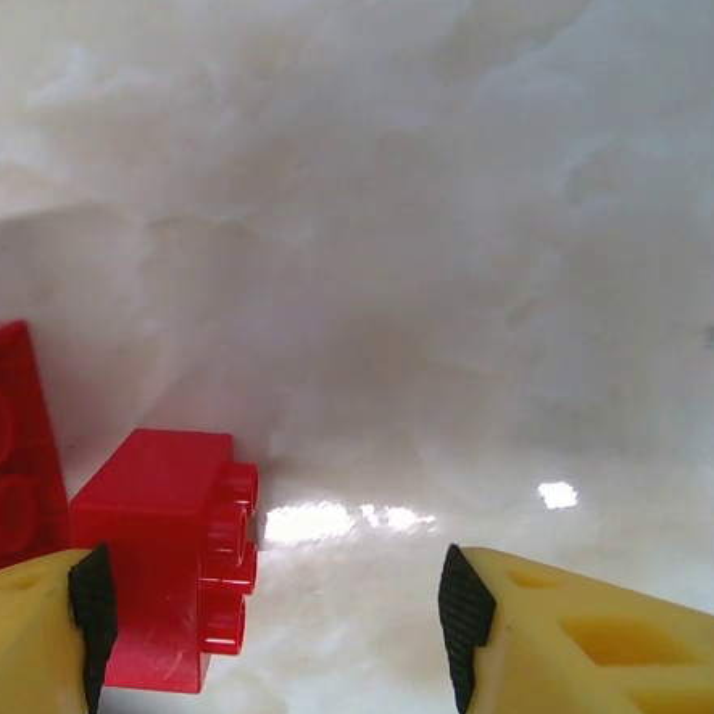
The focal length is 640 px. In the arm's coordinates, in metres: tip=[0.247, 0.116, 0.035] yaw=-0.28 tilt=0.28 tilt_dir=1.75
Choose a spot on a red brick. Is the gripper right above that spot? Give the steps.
Red brick: pixel (158, 574)
Spot straight below the gripper: (294, 492)
Error right in the picture ≈ -0.018 m
Error up in the picture ≈ 0.000 m
Picture right, in the arm's axes = (cos(yaw), sin(yaw)) = (cos(-0.28), sin(-0.28)) = (0.961, -0.276)
Picture up, in the arm's axes = (-sin(yaw), cos(yaw)) = (0.276, 0.961)
Move = error right × picture right + error up × picture up = -0.018 × (0.961, -0.276) + 0.000 × (0.276, 0.961) = (-0.017, 0.005) m
Target = tip + move = (0.247, 0.116) + (-0.017, 0.005) = (0.230, 0.121) m
Length of the move = √((-0.017)² + 0.005²) = 0.018 m
Lined up (within 0.02 m)? 0.018 < 0.02, so yes
